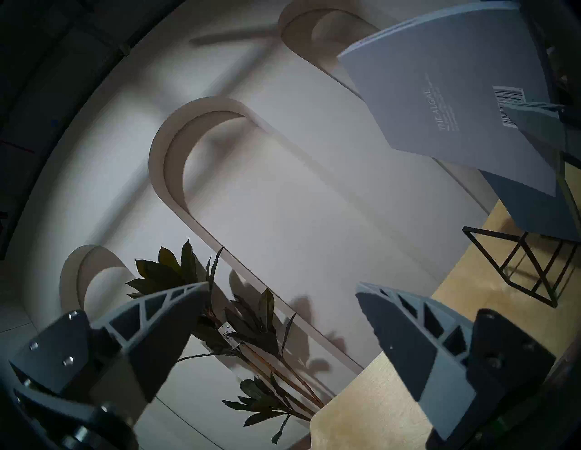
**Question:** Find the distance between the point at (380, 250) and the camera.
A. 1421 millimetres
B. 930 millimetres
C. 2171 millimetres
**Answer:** A

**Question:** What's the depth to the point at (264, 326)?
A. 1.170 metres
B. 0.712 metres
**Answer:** A

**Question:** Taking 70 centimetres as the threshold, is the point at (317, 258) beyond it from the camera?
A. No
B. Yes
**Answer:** B

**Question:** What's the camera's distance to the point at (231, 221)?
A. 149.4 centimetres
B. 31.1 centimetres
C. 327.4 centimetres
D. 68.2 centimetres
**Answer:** A

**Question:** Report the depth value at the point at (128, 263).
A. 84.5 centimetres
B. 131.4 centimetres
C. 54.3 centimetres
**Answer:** B

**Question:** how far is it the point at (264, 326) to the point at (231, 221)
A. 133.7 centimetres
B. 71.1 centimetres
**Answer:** B

